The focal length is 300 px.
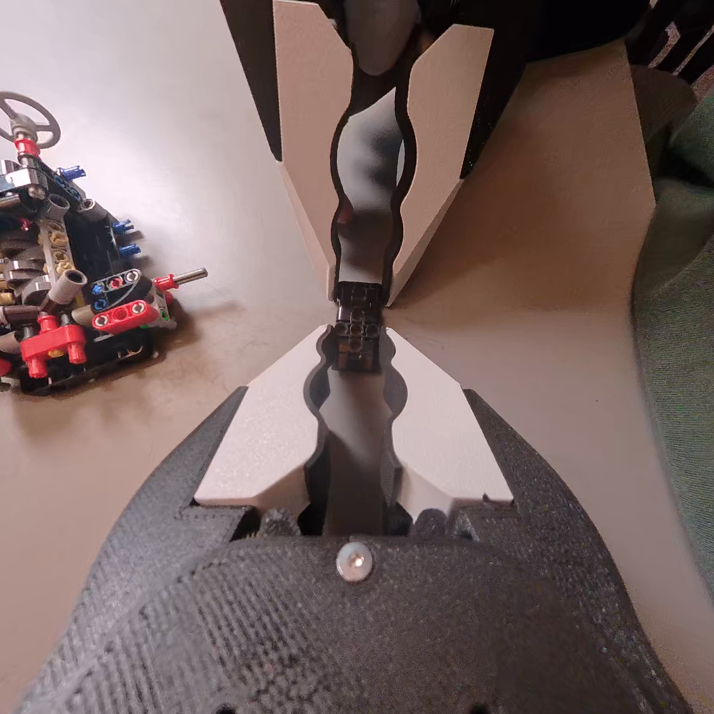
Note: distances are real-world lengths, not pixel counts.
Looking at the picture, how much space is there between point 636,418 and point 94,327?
25.8 cm

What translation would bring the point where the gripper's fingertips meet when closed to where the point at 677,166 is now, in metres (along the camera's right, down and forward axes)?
(0.195, -0.101, 0.030)

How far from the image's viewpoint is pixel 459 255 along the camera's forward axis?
0.169 metres

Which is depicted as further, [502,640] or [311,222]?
[311,222]

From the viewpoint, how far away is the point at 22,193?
0.391ft

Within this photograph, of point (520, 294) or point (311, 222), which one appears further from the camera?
point (520, 294)

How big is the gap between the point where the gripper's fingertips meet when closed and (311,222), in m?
0.054

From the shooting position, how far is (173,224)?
170mm

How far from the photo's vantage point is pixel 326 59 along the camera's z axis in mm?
95

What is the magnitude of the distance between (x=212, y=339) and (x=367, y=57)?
14.0cm

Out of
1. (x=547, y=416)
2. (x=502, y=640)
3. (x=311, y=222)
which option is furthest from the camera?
(x=547, y=416)

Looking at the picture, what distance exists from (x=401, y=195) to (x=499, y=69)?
0.155ft

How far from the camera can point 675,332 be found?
145mm

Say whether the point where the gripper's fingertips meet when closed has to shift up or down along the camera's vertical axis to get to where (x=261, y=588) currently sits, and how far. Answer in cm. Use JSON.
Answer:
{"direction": "down", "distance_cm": 5.1}

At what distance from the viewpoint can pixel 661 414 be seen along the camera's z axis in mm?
149

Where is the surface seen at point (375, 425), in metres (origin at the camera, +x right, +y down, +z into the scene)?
(0.009, 0.034, 0.148)

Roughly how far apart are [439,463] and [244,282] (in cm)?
13.9

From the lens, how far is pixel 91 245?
0.149 m

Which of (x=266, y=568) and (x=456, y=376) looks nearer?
(x=266, y=568)

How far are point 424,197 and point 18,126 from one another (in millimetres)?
171

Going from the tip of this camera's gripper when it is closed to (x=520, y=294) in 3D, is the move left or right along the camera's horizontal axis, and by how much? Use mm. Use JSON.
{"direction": "right", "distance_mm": 90}

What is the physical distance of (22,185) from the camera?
4.63 inches

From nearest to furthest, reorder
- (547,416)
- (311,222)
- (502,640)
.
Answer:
(502,640)
(311,222)
(547,416)

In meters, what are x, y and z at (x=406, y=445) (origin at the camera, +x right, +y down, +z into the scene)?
(0.012, 0.022, 0.076)

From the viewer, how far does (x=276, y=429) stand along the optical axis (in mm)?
79

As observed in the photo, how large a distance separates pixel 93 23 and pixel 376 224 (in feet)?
0.781

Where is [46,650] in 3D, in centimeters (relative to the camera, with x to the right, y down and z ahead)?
(-12.9, 12.2, 12.5)
